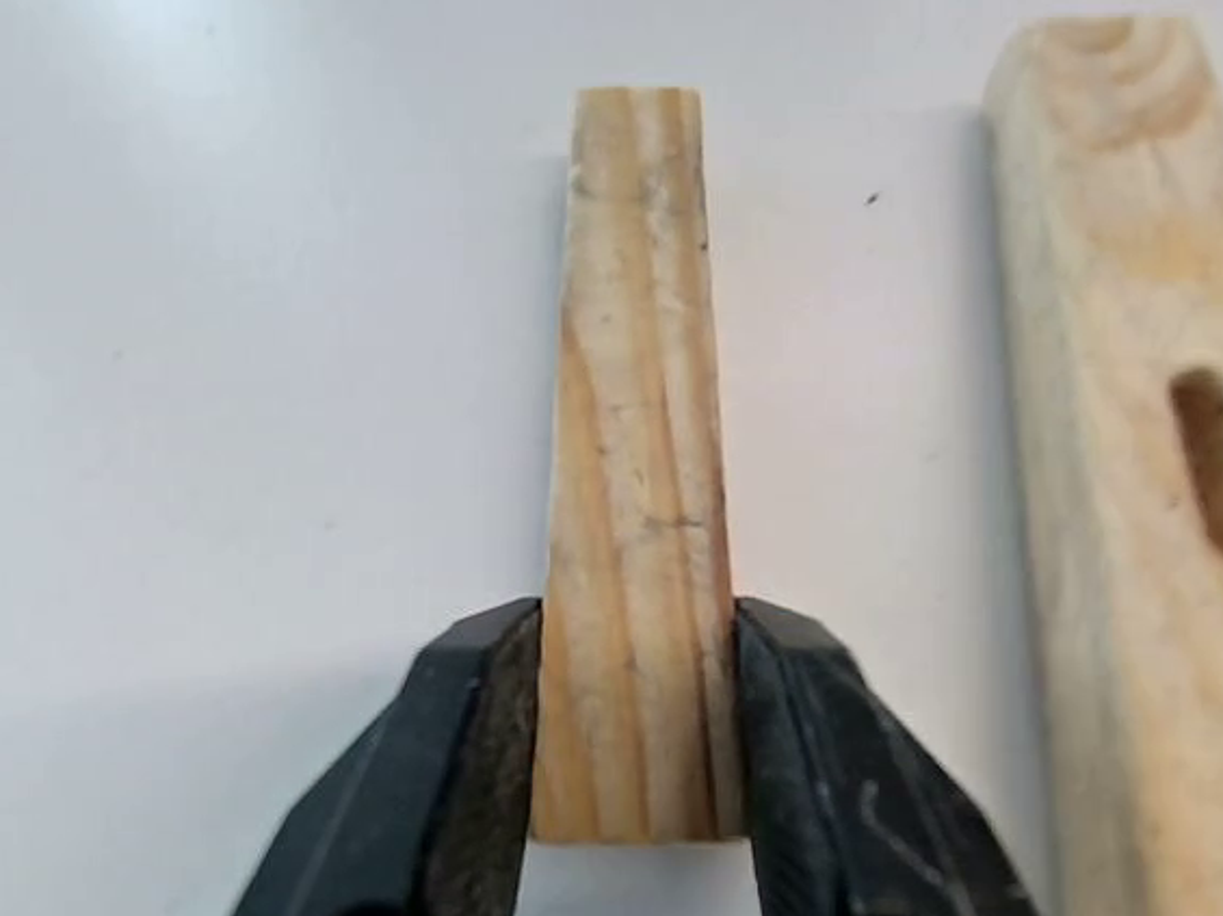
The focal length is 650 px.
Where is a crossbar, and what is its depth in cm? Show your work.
Location: (633, 373)
Opposite edges: (553, 466), (721, 466)
Span in pixels = 721 − 553 = 168 px
Real span ≈ 2.7 cm
Depth = focal length × real span / span in pixels = 650 × 2.7 / 168 = 10.4 cm
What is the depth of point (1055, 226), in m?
0.115
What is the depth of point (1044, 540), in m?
0.108
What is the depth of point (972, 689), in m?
0.107
